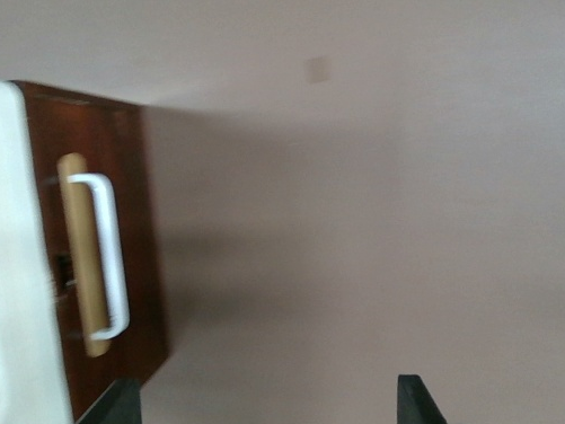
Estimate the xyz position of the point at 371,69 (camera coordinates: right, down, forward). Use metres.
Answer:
(0.104, -0.166, 0.510)

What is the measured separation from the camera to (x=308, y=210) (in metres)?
0.552

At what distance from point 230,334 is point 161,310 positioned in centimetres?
9.9

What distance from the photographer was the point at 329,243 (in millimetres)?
553

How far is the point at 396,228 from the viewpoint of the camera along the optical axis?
1.749ft

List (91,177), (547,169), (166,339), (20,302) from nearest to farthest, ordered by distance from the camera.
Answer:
1. (20,302)
2. (91,177)
3. (547,169)
4. (166,339)

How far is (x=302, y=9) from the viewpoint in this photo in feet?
1.690

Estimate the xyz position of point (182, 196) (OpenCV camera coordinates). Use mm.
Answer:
(-132, -20, 584)

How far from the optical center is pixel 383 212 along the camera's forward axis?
1.749 feet

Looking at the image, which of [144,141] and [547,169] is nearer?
[547,169]

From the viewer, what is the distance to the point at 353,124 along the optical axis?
1.720 feet

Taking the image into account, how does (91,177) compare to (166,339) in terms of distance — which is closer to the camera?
(91,177)

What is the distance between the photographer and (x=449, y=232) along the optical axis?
52.1 cm

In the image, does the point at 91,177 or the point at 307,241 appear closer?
the point at 91,177

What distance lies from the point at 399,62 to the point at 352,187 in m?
0.155

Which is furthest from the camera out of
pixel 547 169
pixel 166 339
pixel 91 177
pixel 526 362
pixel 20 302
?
pixel 166 339

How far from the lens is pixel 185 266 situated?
59.9 centimetres

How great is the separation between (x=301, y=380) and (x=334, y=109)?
1.185 ft

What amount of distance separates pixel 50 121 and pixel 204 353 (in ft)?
1.193

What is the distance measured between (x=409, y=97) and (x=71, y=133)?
36.7cm

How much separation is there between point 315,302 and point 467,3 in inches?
15.56

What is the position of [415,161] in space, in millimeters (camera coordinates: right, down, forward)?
(159, -60, 516)

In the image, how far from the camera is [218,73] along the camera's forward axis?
0.547m
